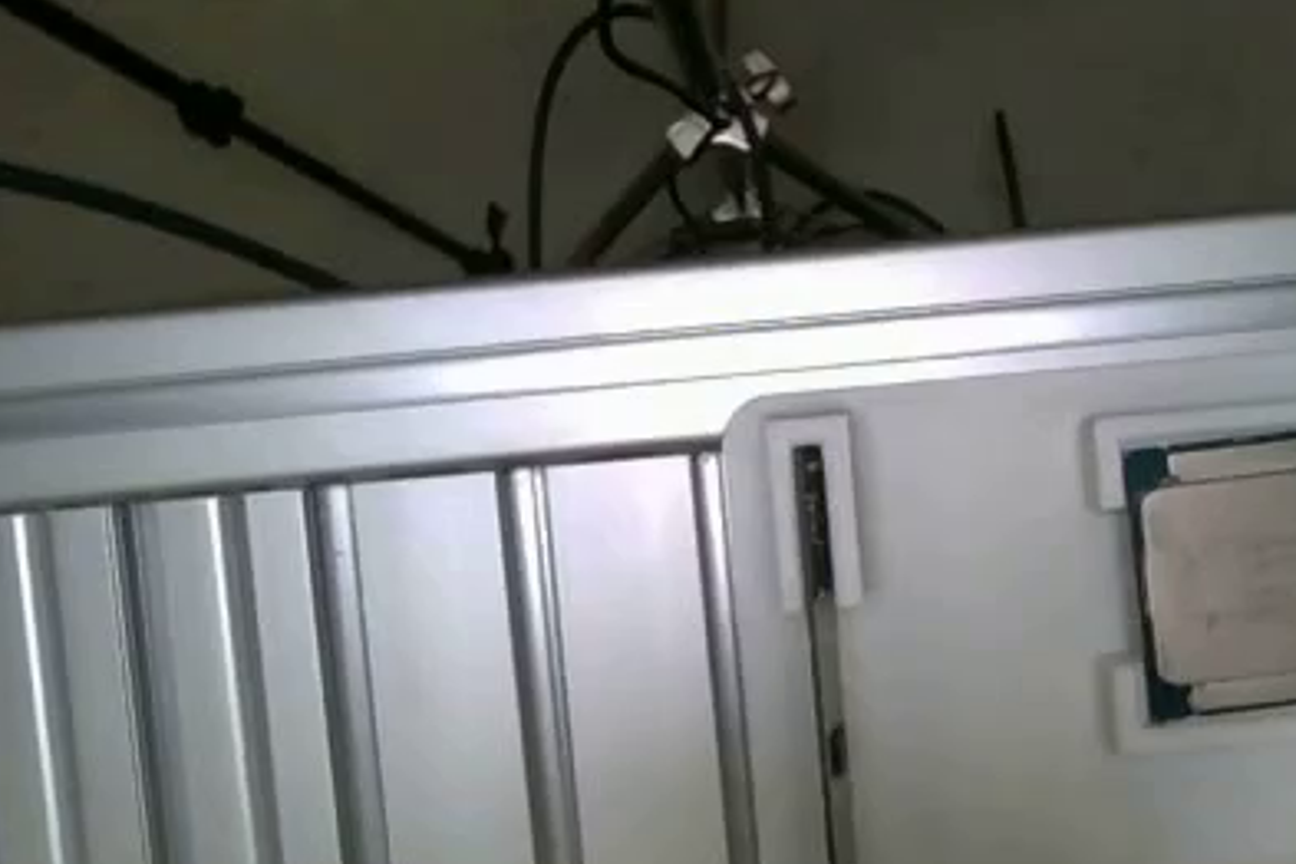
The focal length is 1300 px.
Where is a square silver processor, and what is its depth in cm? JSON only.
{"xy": [1261, 595], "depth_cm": 24.0}
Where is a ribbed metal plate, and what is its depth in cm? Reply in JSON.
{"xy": [242, 826], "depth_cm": 26.0}
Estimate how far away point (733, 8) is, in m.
1.093
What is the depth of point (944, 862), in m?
0.255
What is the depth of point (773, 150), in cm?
74.1
